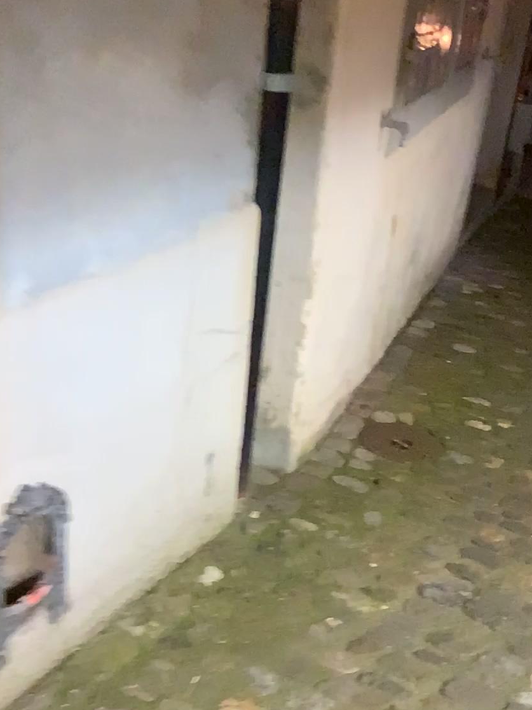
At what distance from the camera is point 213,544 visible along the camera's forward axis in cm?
237

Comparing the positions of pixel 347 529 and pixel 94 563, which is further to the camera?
pixel 347 529

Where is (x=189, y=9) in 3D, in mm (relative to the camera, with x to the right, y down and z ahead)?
(-131, -596, 1771)

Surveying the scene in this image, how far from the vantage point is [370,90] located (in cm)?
276

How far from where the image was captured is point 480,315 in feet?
14.3

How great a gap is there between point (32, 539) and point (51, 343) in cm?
35

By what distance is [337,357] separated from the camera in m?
3.11

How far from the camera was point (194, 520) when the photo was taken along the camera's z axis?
236 cm

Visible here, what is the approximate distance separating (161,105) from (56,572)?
2.80 ft

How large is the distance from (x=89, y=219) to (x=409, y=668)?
1086 millimetres

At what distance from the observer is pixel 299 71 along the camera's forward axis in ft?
7.40

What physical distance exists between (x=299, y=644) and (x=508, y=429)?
4.77 ft

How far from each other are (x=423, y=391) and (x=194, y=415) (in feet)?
4.63

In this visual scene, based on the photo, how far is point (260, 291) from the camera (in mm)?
2506

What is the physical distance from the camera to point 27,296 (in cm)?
159

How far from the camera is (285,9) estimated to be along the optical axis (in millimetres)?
2089

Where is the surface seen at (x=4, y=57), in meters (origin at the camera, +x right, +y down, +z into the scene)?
(-0.35, -0.40, 1.40)

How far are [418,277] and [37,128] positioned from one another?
2893mm

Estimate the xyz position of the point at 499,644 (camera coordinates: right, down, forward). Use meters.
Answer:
(0.50, 0.63, 2.15)
